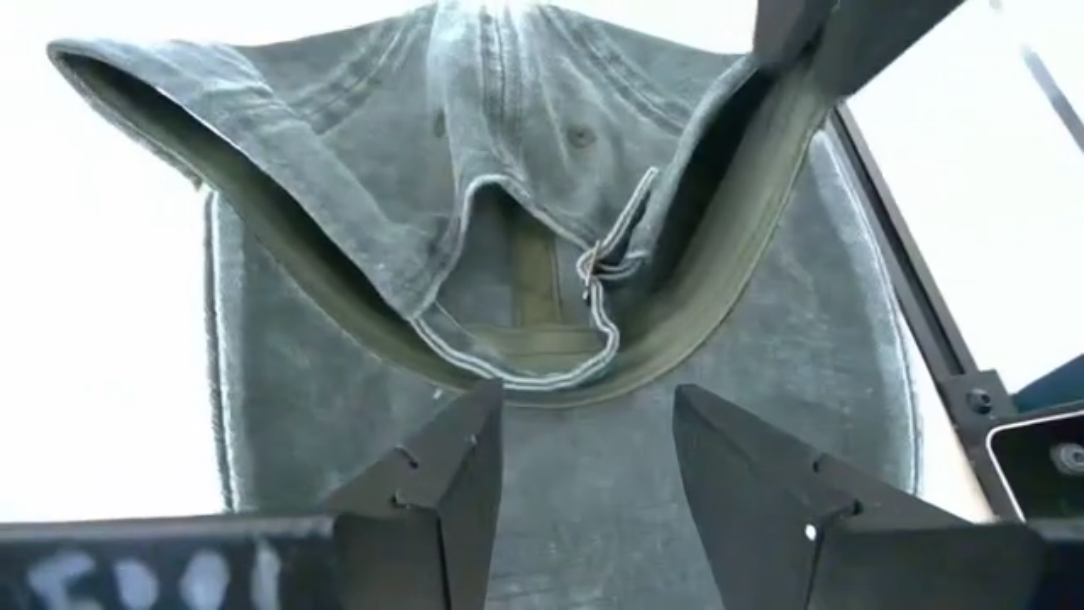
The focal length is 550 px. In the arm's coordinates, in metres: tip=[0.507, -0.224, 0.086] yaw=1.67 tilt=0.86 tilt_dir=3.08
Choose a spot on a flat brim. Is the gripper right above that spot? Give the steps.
Flat brim: at (576, 492)
Where the gripper would land: (564, 447)
Gap right in the picture ≈ 0.003 m
Gap up in the picture ≈ -0.010 m
Picture right, in the arm's axes = (cos(yaw), sin(yaw)) = (cos(1.67), sin(1.67)) = (-0.099, 0.995)
Picture up, in the arm's axes = (-sin(yaw), cos(yaw)) = (-0.995, -0.099)
Move = gap right · picture right + gap up · picture up = 0.003 · (-0.099, 0.995) + (-0.010) · (-0.995, -0.099) = (0.010, 0.004) m
Target = tip + move = (0.507, -0.224) + (0.010, 0.004) = (0.517, -0.220) m
Length of the move = √(0.010² + 0.004²) = 0.011 m
Lined up (within 0.02 m)? 0.011 < 0.02, so yes
